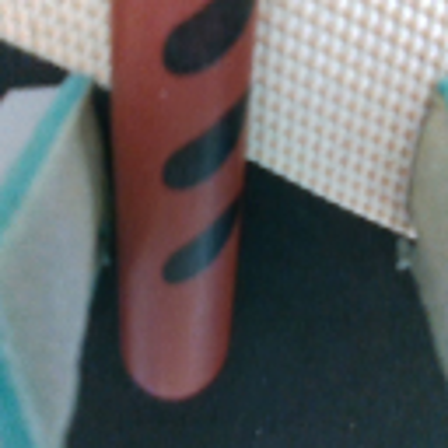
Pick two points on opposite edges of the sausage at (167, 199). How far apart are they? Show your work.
Physical span ≈ 1.6 cm
Opposite edges: (117, 199), (239, 199)
Apparent span = 239 - 117 = 122 px
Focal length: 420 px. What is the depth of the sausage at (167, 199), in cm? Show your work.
Distance from the camera = focal length * physical span / apparent span = 420 * 1.6 / 122 = 5.5 cm
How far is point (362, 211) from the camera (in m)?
0.063
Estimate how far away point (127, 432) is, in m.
0.079
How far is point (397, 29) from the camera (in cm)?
5.3
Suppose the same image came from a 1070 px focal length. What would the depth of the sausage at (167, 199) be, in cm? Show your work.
Distance from the camera = focal length * physical span / apparent span = 1070 * 1.6 / 122 = 14.0 cm
